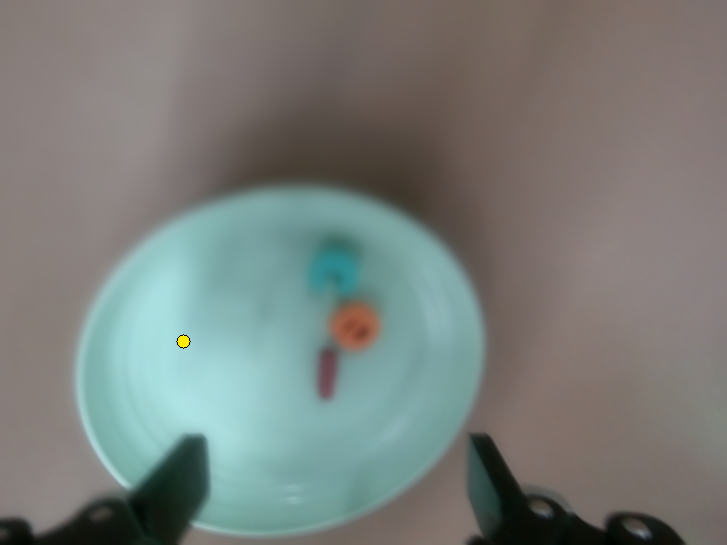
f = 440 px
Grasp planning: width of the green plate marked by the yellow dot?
19.5 centimeters
